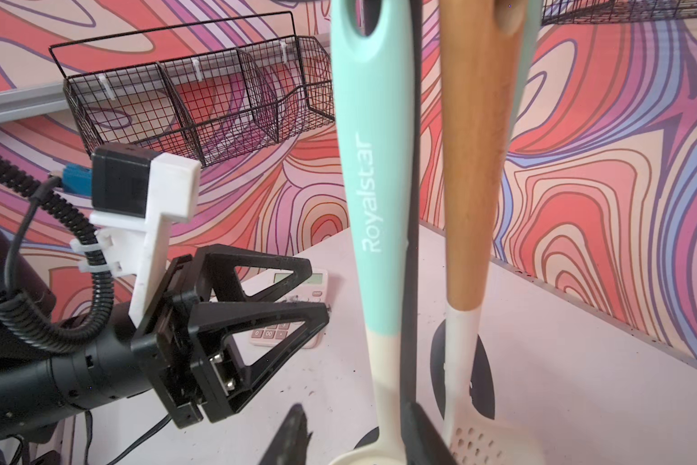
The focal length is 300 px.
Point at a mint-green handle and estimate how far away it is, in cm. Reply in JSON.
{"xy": [373, 62], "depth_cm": 6.2}
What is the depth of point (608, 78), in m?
0.402
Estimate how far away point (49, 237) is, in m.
0.482
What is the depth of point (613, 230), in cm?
45.6
